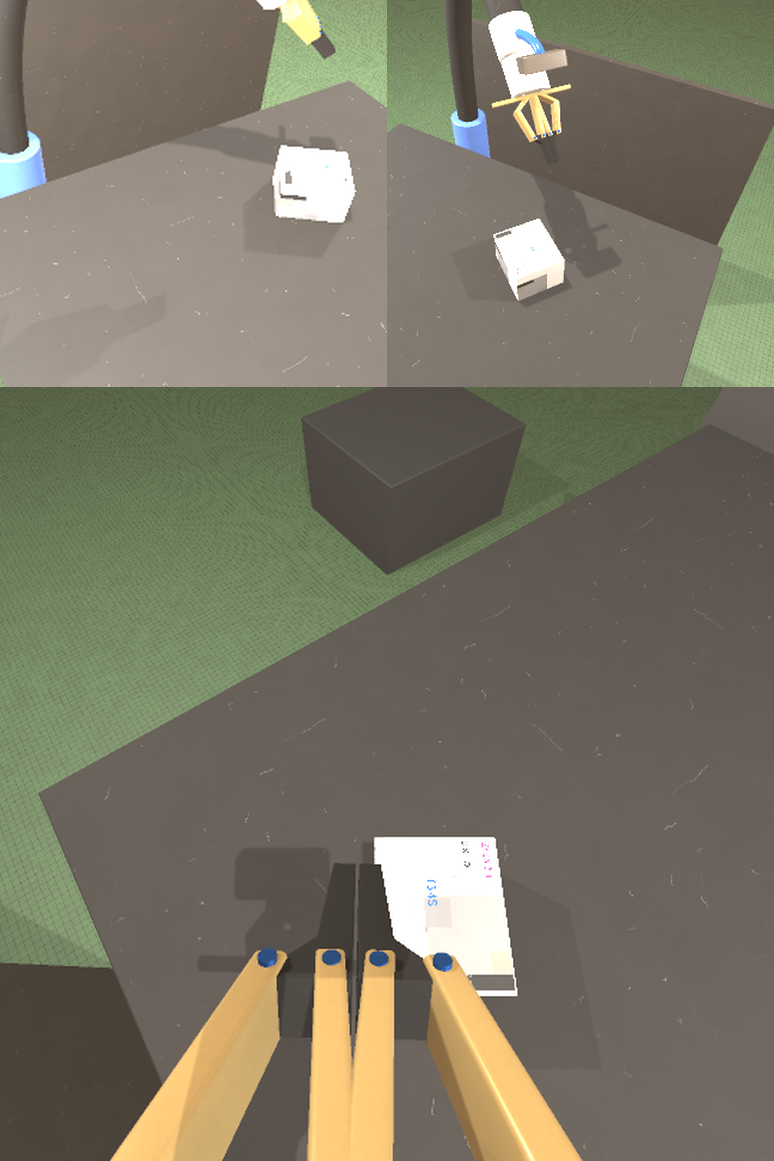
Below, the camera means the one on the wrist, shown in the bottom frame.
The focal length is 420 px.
the box near (450, 905) z distance from camera:
0.31 m
lens-to-spot at pixel (205, 490) distance:
1.69 m
the spot at pixel (269, 522) depth (from camera):
1.62 m
